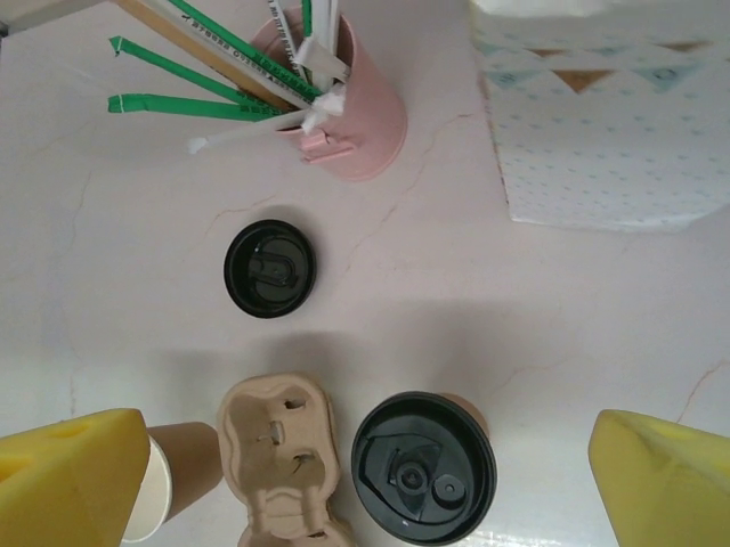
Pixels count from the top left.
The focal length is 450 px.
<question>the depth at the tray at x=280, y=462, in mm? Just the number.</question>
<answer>395</answer>
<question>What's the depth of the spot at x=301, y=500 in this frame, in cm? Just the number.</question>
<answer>34.4</answer>
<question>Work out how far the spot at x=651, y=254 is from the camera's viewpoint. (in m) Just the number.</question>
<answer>0.312</answer>
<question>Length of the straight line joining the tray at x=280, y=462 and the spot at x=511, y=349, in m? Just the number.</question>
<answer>0.223</answer>
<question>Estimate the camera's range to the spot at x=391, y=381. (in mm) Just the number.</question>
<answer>376</answer>
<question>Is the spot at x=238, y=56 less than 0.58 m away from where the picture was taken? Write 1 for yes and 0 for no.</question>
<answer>1</answer>
